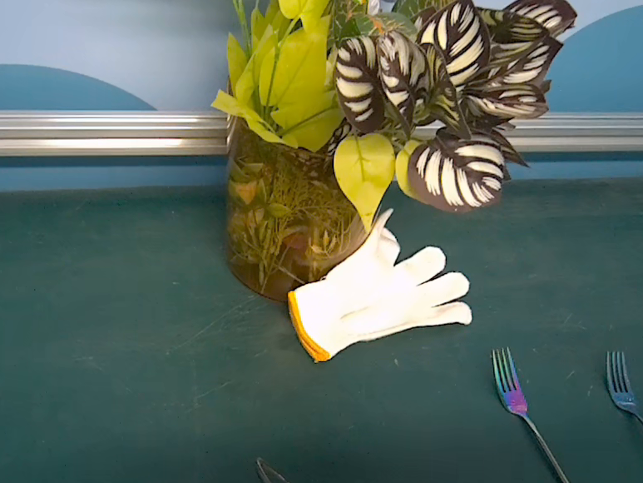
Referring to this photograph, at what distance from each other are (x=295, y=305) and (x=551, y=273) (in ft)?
0.990

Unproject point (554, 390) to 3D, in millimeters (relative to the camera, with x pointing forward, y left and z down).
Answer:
(543, -212, 134)

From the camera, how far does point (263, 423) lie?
1.476ft

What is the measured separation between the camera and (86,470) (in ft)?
1.270

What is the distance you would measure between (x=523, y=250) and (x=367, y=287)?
8.35 inches

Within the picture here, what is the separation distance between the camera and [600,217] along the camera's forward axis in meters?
0.741

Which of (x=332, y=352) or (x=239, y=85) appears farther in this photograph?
(x=332, y=352)

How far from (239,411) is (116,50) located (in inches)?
13.71

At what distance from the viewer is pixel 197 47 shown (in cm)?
58.7

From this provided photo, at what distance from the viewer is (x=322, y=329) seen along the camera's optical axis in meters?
0.514

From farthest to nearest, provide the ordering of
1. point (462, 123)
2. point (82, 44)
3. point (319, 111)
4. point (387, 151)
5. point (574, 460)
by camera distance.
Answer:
point (82, 44)
point (574, 460)
point (319, 111)
point (387, 151)
point (462, 123)

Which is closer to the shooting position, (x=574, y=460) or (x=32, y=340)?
(x=32, y=340)

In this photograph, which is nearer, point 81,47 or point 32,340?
point 32,340

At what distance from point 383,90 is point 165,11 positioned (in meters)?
0.278

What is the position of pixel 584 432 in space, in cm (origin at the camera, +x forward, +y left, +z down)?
(51.8, -23.1, 16.3)

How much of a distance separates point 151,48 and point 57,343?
0.933 ft

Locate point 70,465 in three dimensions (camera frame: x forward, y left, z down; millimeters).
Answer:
(387, 194, 160)

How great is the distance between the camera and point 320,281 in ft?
1.765

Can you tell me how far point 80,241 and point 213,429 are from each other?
24.0 cm

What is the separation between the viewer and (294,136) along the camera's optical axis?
1.513 ft

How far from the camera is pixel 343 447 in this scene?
1.481 ft

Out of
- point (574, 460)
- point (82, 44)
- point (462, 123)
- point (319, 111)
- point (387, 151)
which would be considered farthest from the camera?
point (82, 44)

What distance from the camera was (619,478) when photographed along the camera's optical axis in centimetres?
49.2
